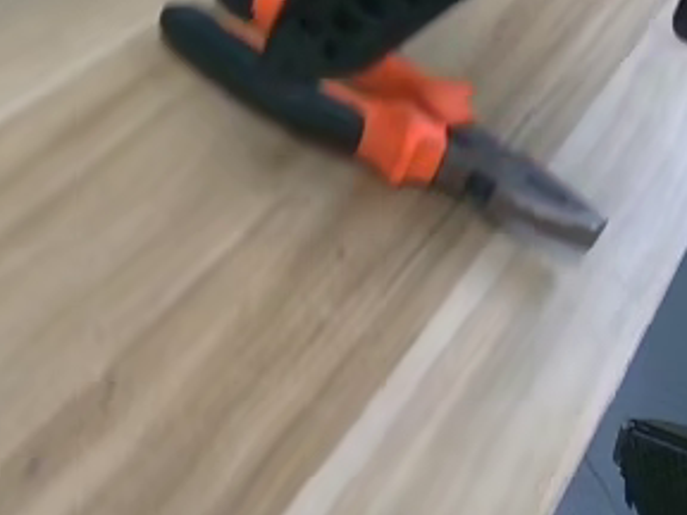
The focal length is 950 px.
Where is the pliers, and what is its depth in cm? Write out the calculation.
Position in the image: (401, 118)
Edges: (187, 5), (602, 226)
Span in the image = sqrt((602 - 187)**2 + (226 - 5)**2) = 470 px
Real span ~ 15.0 cm
Depth = focal length * real span / span in the image = 950 * 15.0 / 470 = 30.3 cm
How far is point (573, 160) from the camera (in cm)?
32.3
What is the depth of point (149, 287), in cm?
25.1
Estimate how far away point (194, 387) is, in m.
0.236
